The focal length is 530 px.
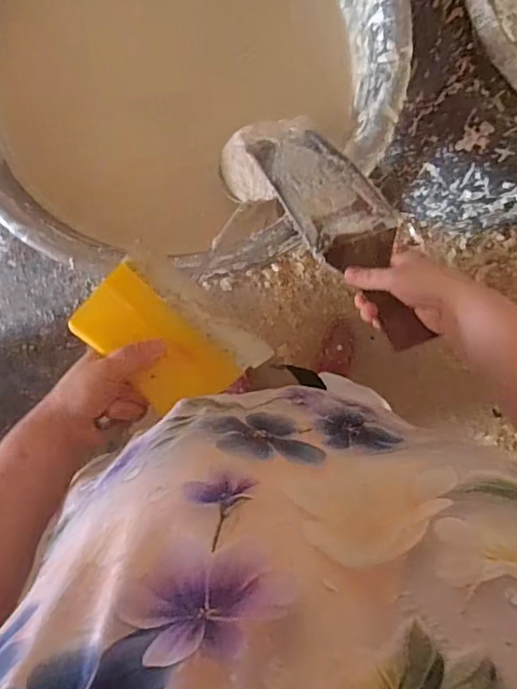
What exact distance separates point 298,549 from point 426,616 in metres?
0.06

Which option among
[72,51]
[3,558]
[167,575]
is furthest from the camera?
[72,51]

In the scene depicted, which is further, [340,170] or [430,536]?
[340,170]

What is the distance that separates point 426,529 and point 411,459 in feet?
0.20

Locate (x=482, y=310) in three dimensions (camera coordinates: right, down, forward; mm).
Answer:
(195, -31, 469)

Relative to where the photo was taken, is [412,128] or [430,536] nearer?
[430,536]

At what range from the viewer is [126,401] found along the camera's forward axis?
1.449 ft

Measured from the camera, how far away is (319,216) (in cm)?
55.4

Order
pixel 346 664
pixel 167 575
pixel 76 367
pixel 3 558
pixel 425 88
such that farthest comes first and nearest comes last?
1. pixel 425 88
2. pixel 76 367
3. pixel 3 558
4. pixel 167 575
5. pixel 346 664

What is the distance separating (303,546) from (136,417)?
0.810ft

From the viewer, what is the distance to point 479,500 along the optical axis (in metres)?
0.26

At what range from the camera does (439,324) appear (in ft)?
1.66

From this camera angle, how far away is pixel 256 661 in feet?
0.62

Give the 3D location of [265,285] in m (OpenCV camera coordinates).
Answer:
(0.016, -0.147, 1.284)

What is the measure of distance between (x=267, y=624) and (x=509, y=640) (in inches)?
3.36

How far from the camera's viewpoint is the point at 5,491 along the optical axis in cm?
38.4

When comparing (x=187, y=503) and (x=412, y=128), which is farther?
(x=412, y=128)

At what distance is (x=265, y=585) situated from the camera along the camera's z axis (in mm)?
218

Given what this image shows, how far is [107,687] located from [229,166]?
22.90 inches

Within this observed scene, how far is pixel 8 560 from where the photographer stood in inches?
14.81

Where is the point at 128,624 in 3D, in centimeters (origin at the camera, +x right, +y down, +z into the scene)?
(-5.0, 10.8, 20.6)

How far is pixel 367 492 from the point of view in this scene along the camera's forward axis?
0.891ft

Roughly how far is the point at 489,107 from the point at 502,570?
714mm
